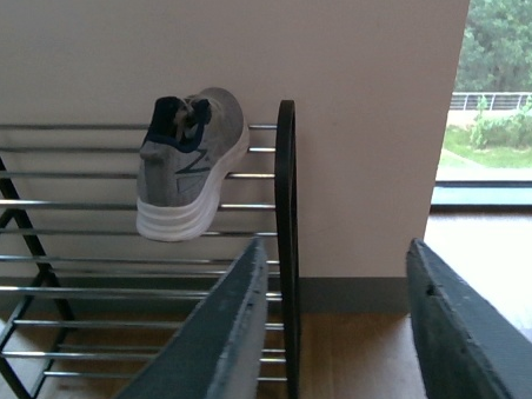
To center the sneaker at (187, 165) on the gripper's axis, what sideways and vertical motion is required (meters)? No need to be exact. 0.12 meters left; 0.18 meters down.
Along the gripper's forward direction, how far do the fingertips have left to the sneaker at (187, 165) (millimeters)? 321 millimeters.
